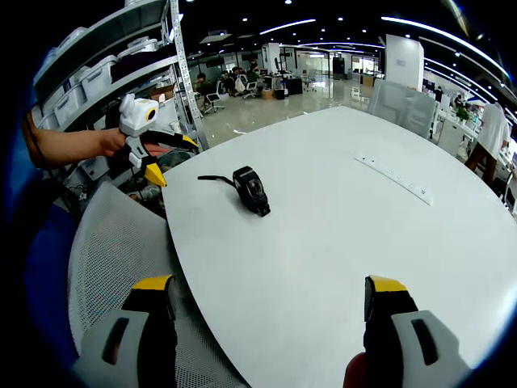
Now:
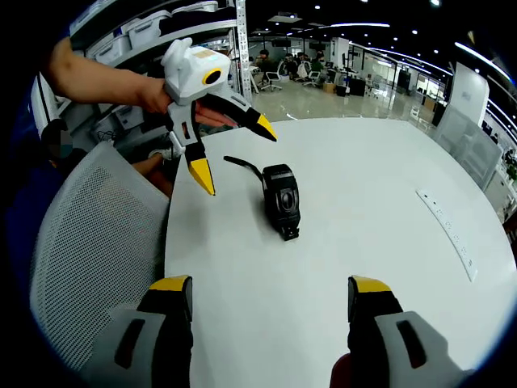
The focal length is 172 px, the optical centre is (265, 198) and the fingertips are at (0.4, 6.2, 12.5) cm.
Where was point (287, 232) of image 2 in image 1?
[262, 210]
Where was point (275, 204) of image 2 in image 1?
[247, 192]
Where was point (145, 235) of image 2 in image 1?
[157, 248]
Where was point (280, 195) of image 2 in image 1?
[249, 184]
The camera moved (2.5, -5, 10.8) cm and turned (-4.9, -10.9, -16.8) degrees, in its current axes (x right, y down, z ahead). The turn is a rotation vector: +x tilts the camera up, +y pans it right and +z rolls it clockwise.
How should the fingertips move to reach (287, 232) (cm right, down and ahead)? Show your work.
In image 1: (262, 210)
Lens distortion: small
Without the rotation = (262, 210) rotated by (4.9, 10.9, 16.8) degrees = (293, 199)
Shift in y = 199 - 232 = -33 px
Pixels from centre = 199 - 198 = 1 px
Depth = (focal length * move down - pixels from centre * move ahead) / shift = (172 * (-5) - 1 * 10.8) / (-33) = (-860 - 10.8) / (-33) = -870.8 / (-33) = 26.4 cm
Right of the camera = (x - centre x) * depth / focal length = (287 - 265) * 26.4 / 172 = 3.4 cm
Down from the camera = (y - centre y) * depth / focal length = (232 - 198) * 26.4 / 172 = 5.2 cm
Offset = (right, down, depth) - fingertips = (3.4, 5.2, 26.4) - (0.4, 6.2, 12.5) = (3.0, -1.0, 13.9) cm
Would the fingertips close on that exact spot? no
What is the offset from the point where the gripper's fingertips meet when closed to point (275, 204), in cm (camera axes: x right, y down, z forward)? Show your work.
In image 1: (247, 192)
Lens distortion: small
Without the rotation = (247, 192) rotated by (4.9, 10.9, 16.8) degrees = (284, 177)
Shift in y = 177 - 204 = -27 px
Pixels from centre = 177 - 198 = -21 px
Depth = (focal length * move down - pixels from centre * move ahead) / shift = (172 * (-5) - (-21) * 10.8) / (-27) = (-860 - (-226.8)) / (-27) = -633.2 / (-27) = 23.5 cm
Right of the camera = (x - centre x) * depth / focal length = (275 - 265) * 23.5 / 172 = 1.4 cm
Down from the camera = (y - centre y) * depth / focal length = (204 - 198) * 23.5 / 172 = 0.8 cm
Offset = (right, down, depth) - fingertips = (1.4, 0.8, 23.5) - (0.4, 6.2, 12.5) = (1.0, -5.4, 11.0) cm
Would the fingertips close on that exact spot? no
